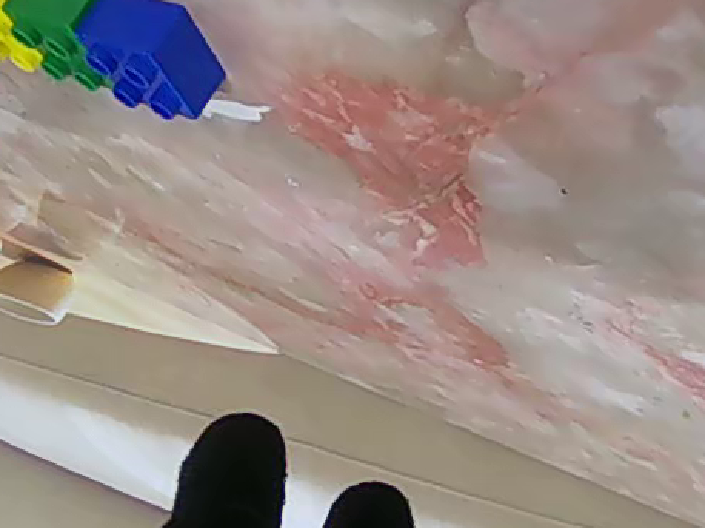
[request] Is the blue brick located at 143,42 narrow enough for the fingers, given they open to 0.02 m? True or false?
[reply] False.
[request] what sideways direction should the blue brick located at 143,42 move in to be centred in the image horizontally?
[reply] Right.
